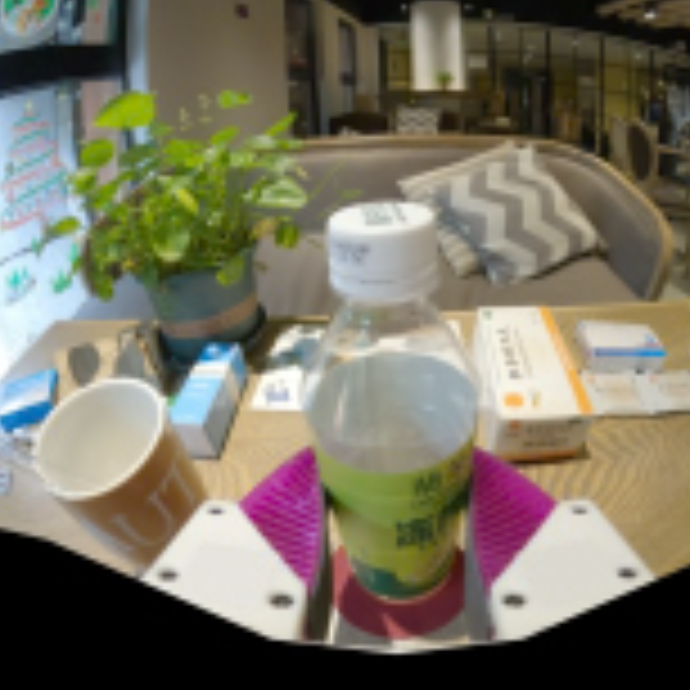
How far is the wooden table at 683,480 from where the picture was taken?
a) 0.3 m
b) 0.2 m
=> b
distance camera the potted green plant at 173,209
a) 0.3 m
b) 1.2 m
c) 0.2 m
d) 0.6 m
=> a
Say whether the spot at pixel 408,33 sits closer to the lens than the spot at pixel 417,173 does.
a) Yes
b) No
=> b
What's the depth to the spot at pixel 466,38?
a) 8.7 m
b) 4.3 m
c) 1.0 m
d) 2.1 m
=> b
